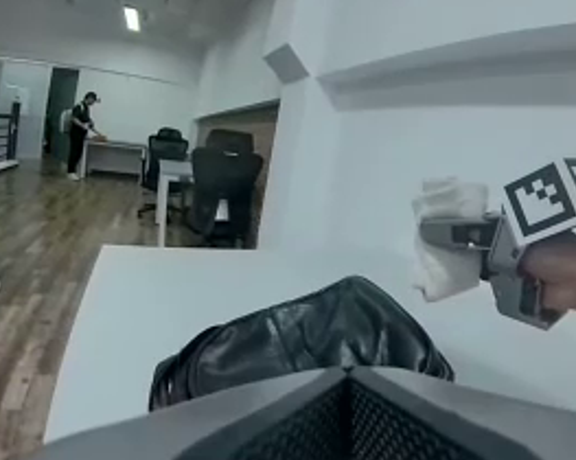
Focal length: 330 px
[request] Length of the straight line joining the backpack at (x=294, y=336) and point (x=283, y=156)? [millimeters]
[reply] 1507 mm or so.
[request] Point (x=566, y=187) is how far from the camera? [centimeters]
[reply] It's 20.9 cm away.
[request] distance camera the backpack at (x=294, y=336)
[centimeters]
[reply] The depth is 45.2 cm.
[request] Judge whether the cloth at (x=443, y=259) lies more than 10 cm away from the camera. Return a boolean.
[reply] true
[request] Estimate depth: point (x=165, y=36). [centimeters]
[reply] Close to 529.0 cm.
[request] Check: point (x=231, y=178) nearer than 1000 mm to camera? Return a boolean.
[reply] false
